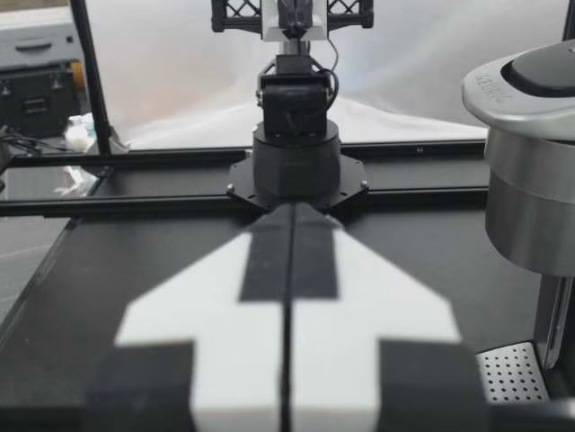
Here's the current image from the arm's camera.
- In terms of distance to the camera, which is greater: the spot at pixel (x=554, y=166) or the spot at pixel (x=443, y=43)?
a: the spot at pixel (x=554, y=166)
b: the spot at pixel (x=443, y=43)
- b
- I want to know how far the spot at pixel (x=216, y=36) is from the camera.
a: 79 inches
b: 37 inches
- b
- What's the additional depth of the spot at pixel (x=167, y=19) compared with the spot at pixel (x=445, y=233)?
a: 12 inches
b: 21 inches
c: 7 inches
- c
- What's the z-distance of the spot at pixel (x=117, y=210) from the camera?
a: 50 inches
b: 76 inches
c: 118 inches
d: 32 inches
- d
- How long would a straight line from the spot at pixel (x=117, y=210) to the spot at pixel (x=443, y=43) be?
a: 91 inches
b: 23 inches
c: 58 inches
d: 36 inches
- b
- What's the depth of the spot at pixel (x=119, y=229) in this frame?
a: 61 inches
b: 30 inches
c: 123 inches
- b
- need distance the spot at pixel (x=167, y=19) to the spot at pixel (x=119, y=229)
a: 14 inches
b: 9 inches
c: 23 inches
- a
